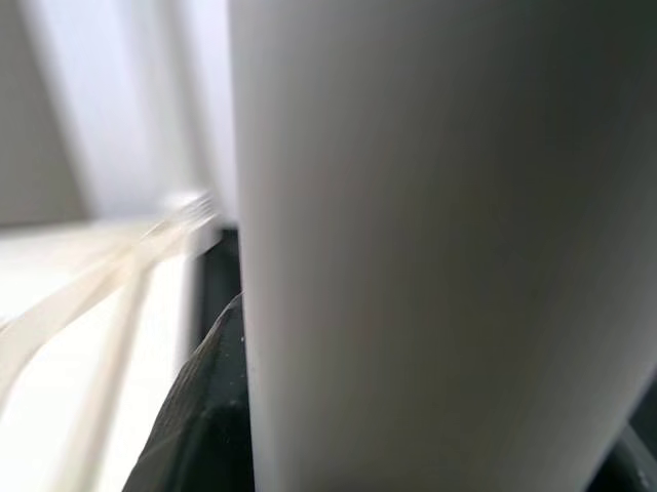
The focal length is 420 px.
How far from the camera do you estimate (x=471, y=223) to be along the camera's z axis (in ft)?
0.173

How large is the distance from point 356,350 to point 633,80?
0.157 feet

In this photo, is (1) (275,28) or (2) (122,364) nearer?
(1) (275,28)

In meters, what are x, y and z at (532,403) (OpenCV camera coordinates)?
(0.031, 0.025, 0.063)

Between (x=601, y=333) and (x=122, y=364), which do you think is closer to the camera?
(x=601, y=333)

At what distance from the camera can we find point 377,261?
0.056 m

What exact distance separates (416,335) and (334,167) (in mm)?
26

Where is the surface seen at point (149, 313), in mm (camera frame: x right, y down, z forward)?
(-160, 65, 372)

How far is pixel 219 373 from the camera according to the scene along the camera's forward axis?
0.219ft

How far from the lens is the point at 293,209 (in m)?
0.061

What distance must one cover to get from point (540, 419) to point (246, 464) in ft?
0.150

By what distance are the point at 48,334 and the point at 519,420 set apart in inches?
15.66

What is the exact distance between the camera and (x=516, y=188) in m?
0.051

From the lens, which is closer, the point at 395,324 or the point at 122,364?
the point at 395,324

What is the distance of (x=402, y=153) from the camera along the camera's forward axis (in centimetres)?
5.2

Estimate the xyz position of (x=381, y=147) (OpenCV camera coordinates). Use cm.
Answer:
(0.7, -1.2, 5.2)

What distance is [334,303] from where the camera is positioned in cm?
6.0

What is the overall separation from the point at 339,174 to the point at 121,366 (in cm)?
32.6

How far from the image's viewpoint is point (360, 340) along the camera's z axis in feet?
0.199

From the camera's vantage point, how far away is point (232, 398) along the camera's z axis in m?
0.064
